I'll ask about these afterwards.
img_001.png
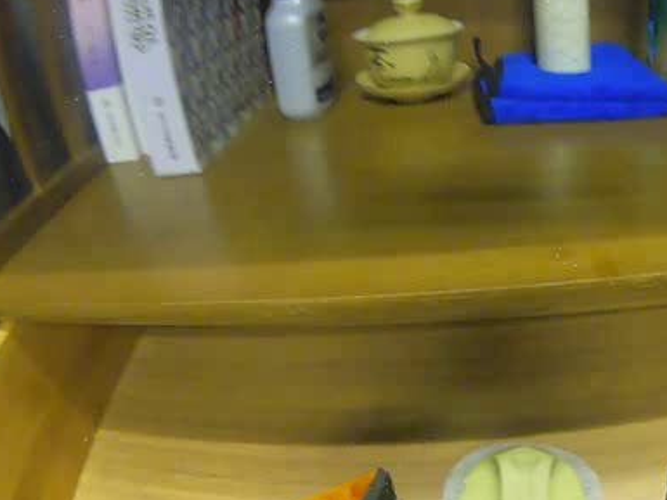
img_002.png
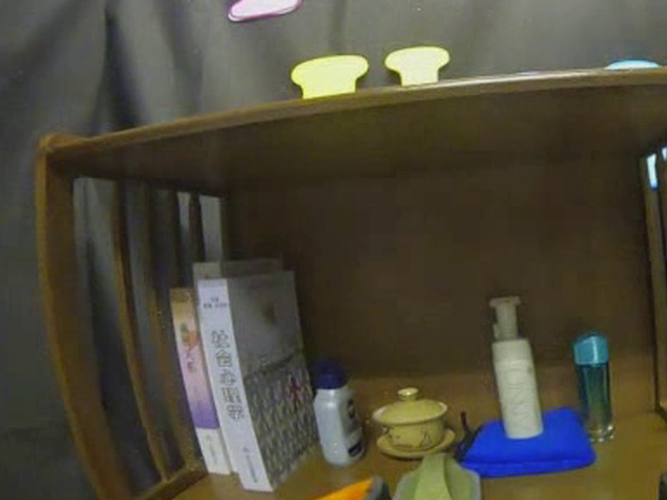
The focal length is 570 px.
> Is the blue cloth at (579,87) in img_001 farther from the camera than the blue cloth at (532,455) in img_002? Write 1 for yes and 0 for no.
0
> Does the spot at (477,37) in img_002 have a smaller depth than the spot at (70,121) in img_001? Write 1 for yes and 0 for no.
0
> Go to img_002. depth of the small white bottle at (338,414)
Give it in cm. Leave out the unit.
58.4
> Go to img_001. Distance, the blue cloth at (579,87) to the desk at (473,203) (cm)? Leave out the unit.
15.5
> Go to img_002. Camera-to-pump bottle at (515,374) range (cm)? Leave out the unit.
57.1
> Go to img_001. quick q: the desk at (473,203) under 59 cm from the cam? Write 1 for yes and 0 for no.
1
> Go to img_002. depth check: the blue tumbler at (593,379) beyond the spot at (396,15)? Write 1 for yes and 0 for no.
0
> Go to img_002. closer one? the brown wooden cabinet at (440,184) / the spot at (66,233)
spot at (66,233)
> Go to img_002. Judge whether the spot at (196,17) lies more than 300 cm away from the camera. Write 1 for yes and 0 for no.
0
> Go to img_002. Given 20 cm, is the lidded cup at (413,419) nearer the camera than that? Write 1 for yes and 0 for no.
0
